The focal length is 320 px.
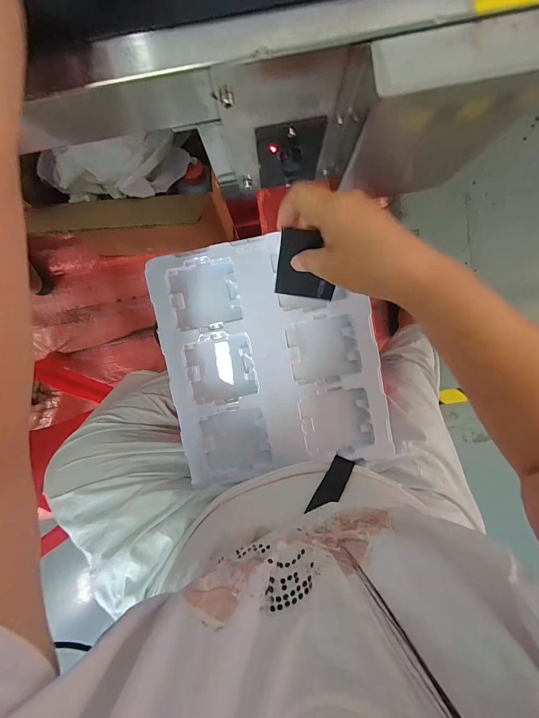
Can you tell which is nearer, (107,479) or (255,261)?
(255,261)

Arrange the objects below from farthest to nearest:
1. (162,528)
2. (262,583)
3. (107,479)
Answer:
1. (107,479)
2. (162,528)
3. (262,583)

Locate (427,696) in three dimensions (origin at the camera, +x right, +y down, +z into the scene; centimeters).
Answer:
(6.4, 13.8, 13.1)

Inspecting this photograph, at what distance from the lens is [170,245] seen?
89.2 centimetres

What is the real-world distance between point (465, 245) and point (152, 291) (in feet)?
3.10

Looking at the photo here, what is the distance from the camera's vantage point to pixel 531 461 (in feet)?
0.78

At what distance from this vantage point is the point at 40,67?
0.713 ft

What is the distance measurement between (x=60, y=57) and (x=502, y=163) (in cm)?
111.8

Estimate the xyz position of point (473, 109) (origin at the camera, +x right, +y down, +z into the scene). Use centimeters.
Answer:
(55.3, -67.6, 87.0)

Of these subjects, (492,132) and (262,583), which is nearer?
(262,583)

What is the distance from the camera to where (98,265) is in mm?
877

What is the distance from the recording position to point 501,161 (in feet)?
2.99

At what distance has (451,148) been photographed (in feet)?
2.98

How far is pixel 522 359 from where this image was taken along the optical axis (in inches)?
8.65

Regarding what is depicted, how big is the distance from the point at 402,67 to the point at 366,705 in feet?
1.11

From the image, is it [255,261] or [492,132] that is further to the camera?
[492,132]

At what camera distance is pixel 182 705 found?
5.44 inches

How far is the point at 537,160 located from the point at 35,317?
4.965 feet

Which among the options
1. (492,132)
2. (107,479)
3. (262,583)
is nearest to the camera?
(262,583)

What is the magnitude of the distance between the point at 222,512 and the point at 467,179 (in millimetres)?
1070

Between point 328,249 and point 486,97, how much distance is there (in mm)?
1018

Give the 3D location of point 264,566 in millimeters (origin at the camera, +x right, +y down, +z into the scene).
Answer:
(-3, 131, 202)

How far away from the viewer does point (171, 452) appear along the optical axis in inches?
20.23
